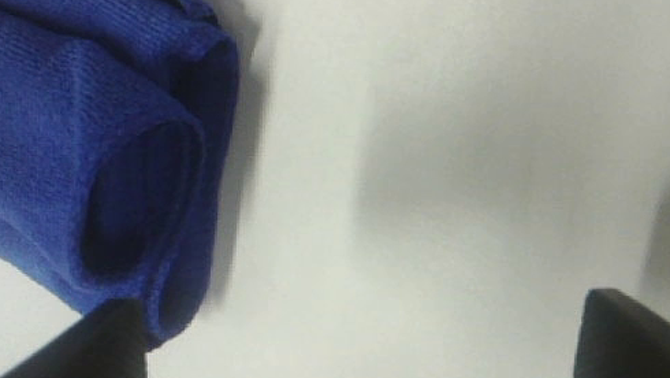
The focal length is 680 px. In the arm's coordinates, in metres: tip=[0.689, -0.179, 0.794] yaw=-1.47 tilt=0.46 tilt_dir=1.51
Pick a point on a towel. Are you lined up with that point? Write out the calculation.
Towel: pixel (77, 77)
Going straight down, the gripper lands at: (444, 244)
Offset right in the picture: about -0.075 m
Offset up in the picture: about 0.039 m
Picture right, in the arm's axes = (cos(yaw), sin(yaw)) = (cos(-1.47), sin(-1.47)) = (0.101, -0.995)
Picture up, in the arm's axes = (-sin(yaw), cos(yaw)) = (0.995, 0.101)
Move = offset right * picture right + offset up * picture up = -0.075 * (0.101, -0.995) + 0.039 * (0.995, 0.101) = (0.031, 0.079) m
New position = tip + move = (0.689, -0.179) + (0.031, 0.079) = (0.720, -0.100) m
Length of the move = sqrt(0.031^2 + 0.079^2) = 0.085 m
Lined up (within 0.02 m)? 0.085 >= 0.02, so no
